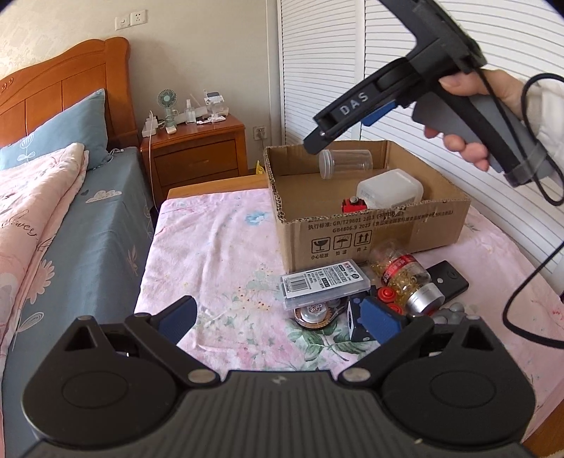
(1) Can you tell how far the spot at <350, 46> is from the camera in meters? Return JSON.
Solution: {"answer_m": 0.72}
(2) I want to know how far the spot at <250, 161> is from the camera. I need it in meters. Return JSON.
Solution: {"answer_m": 1.62}
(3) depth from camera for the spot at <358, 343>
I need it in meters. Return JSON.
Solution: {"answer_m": 0.23}
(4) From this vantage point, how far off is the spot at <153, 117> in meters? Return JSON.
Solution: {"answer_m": 1.09}
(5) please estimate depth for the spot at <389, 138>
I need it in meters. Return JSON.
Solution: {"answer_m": 0.72}
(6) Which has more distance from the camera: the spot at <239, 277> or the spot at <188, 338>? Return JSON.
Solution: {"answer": "spot at <239, 277>"}
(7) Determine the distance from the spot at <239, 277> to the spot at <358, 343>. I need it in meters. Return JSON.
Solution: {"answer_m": 0.15}
